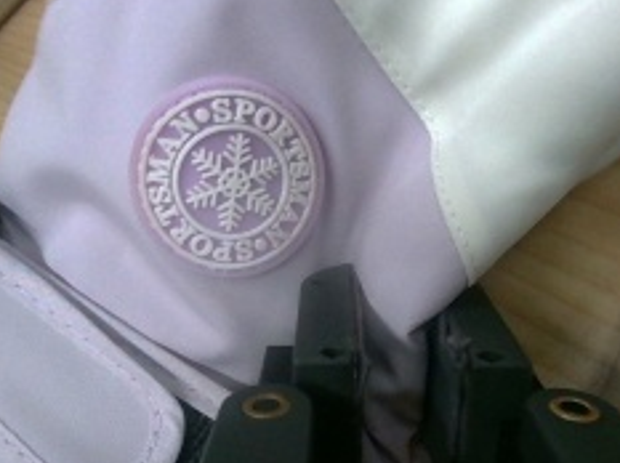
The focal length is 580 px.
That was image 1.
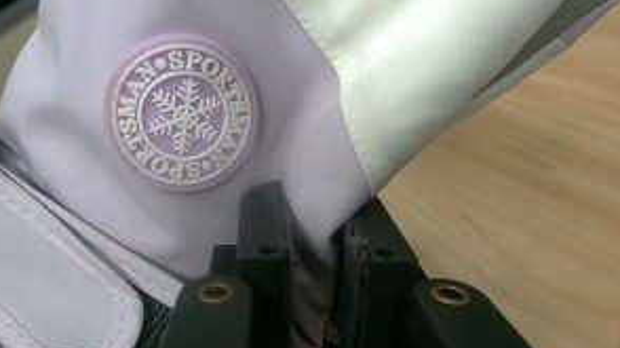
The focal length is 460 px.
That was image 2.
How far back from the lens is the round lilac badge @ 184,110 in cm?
8.9

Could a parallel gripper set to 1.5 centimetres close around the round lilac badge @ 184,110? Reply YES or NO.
NO

